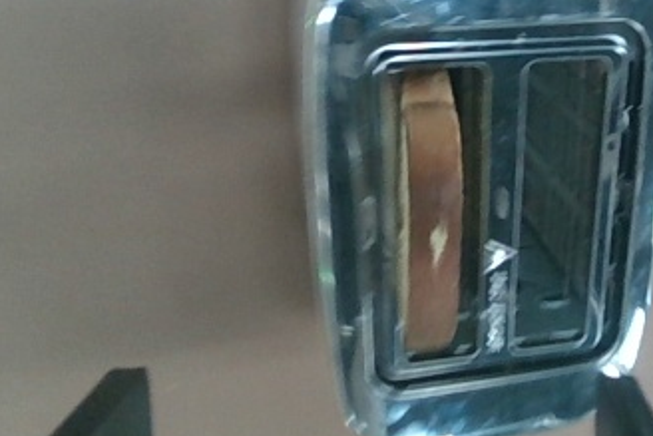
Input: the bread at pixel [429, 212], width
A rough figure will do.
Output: The bread at pixel [429, 212]: about 2 centimetres.
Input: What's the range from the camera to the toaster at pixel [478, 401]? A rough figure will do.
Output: That's 36 centimetres.
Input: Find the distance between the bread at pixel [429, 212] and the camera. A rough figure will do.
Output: 31 centimetres.
